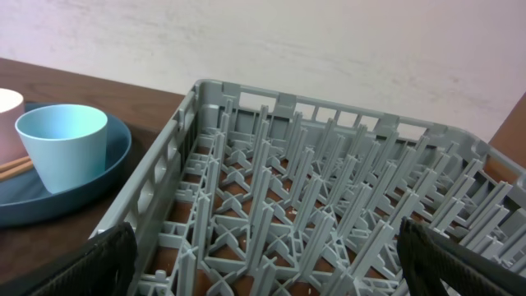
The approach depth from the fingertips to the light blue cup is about 19.8 centimeters.
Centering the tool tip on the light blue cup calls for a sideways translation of 22.0 centimeters to the left.
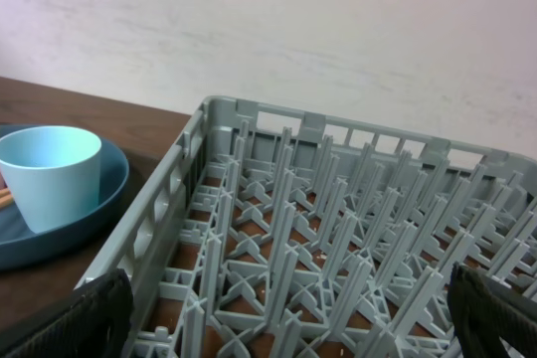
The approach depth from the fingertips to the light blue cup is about 20.0 centimeters.
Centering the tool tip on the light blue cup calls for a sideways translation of 21.8 centimeters to the left.
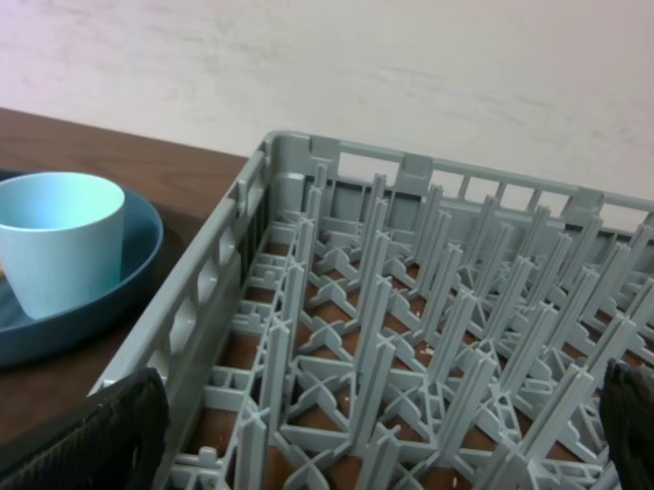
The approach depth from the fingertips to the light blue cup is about 20.0 centimeters.
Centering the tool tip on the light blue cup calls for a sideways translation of 21.8 centimeters to the left.
